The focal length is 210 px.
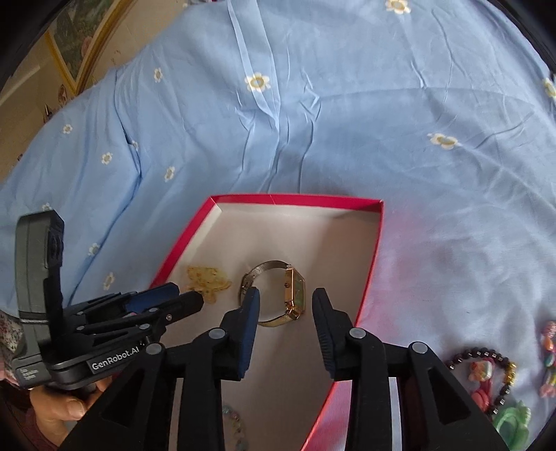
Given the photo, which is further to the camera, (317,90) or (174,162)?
(174,162)

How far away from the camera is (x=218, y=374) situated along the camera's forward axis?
6.2cm

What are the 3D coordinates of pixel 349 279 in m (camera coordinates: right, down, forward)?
(0.051, 0.032, 0.157)

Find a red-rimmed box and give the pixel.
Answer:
[374, 250]

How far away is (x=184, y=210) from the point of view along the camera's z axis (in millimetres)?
350

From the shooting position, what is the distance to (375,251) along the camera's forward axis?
0.449 feet

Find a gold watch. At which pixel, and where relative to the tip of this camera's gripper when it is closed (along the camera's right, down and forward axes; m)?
[289, 295], offset (0.004, 0.005, 0.020)

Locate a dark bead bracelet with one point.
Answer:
[503,390]

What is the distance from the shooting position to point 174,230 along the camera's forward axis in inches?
12.57

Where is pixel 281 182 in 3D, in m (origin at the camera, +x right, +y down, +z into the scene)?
(-0.002, -0.075, 0.283)

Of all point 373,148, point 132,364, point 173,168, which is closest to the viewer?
point 132,364

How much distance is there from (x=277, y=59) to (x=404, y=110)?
0.245 m

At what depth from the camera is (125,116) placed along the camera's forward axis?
50.8 centimetres

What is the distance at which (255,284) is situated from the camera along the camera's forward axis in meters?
0.189

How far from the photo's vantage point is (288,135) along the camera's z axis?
1.113ft

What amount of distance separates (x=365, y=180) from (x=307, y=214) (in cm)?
7.2

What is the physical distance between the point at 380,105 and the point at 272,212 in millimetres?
241

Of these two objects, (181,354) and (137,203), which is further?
(137,203)

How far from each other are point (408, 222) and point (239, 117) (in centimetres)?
35.7

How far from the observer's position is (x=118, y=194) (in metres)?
0.540
